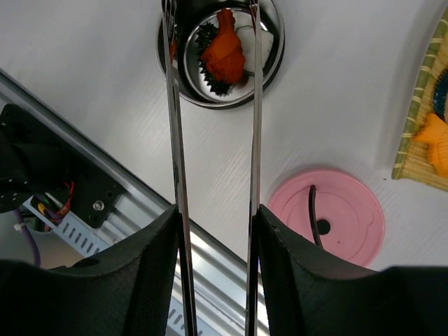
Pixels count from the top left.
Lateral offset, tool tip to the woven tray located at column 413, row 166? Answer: Right by 182 millimeters
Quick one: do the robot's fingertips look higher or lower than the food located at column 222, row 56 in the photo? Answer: Lower
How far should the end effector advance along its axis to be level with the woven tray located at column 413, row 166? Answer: 86 millimeters
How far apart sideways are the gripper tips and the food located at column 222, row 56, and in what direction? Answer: Right by 3 millimeters
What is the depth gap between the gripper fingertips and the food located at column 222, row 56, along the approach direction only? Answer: 160 millimeters
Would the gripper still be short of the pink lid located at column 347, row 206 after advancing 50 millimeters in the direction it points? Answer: Yes
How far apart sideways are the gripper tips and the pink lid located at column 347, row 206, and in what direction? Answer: Right by 132 millimeters
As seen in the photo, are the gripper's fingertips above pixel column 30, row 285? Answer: Yes
